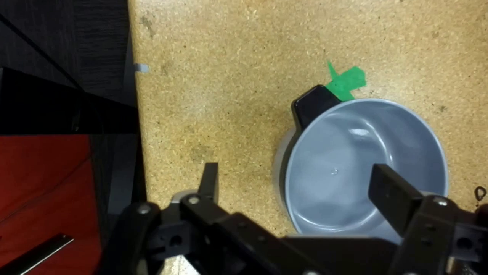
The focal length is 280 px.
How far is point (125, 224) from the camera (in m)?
0.098
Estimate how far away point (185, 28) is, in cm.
24.9
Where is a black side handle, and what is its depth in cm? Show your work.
Location: (317, 100)
Edges: (293, 119), (330, 91)
Span in pixels = √((330 − 293)² + (119 − 91)²) = 46 px
True span ≈ 4.0 cm
Distance from the camera = focal length × true span / span in pixels = 280 × 4.0 / 46 = 24.3 cm
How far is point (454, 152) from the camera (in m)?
0.286
